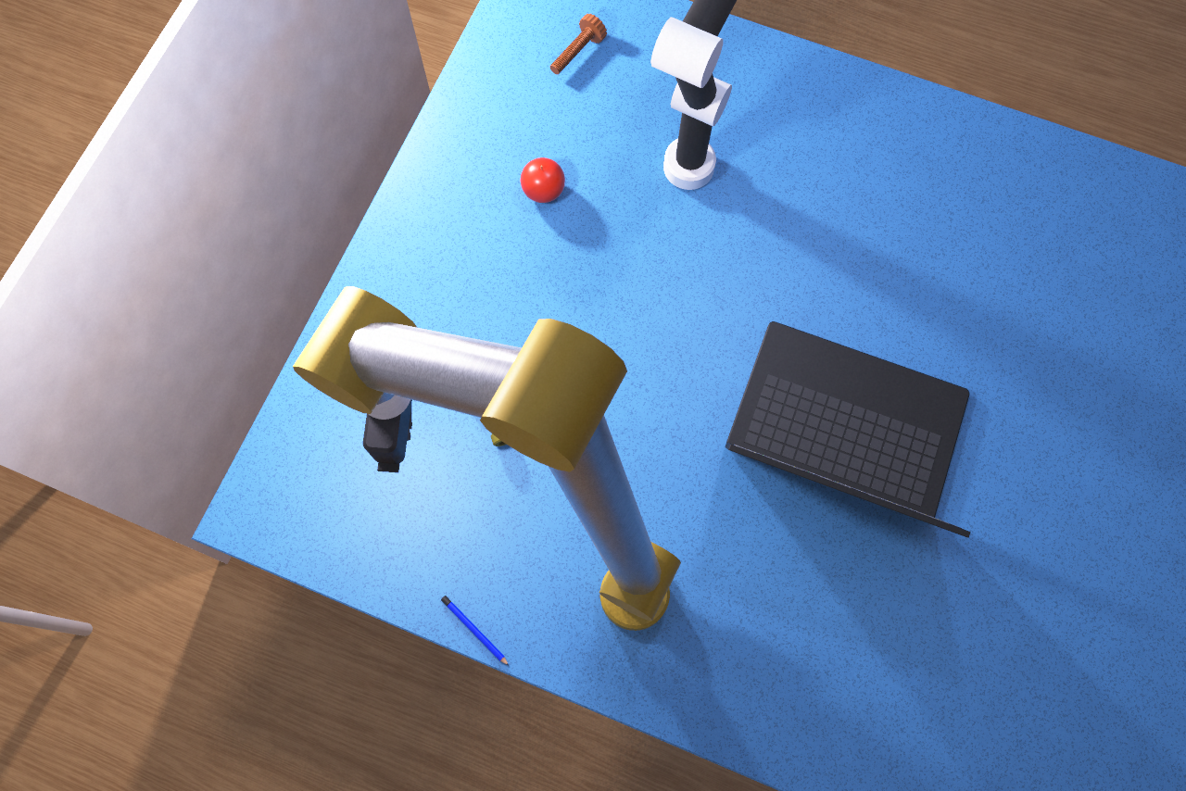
Q: For this image, determine the depth of the laptop near <851, 422>. Reply in plain English.
A: The camera is 1.46 meters from the laptop near <851, 422>.
Q: Does the pen near <474, 630> lie beyond 2 meters of the camera? (yes/no)
A: No
Q: Could you estimate how far the bolt near <587, 34> is from the camera? Reply in plain English.
A: It's about 1.65 meters away.
Q: What is the distance between the camera and the spot at <294, 530>? Reply in plain English.
A: Roughly 1.42 meters from the viewpoint.
Q: For this image, determine the depth of the spot at <582, 509>. Reply in plain English.
A: I'd estimate 0.86 meters.
